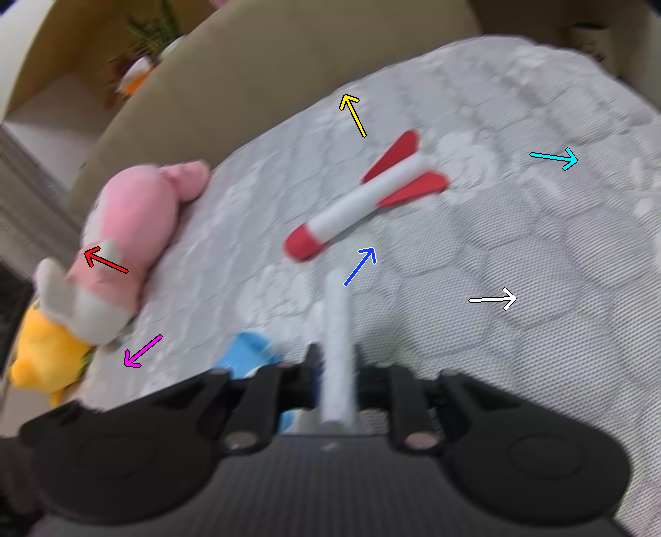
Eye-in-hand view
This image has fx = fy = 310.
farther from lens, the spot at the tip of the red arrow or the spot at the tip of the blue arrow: the spot at the tip of the red arrow
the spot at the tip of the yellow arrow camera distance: 52 centimetres
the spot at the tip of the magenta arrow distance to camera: 43 centimetres
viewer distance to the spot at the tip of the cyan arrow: 19 centimetres
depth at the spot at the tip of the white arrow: 18 centimetres
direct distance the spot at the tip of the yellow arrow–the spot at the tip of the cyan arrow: 46 centimetres
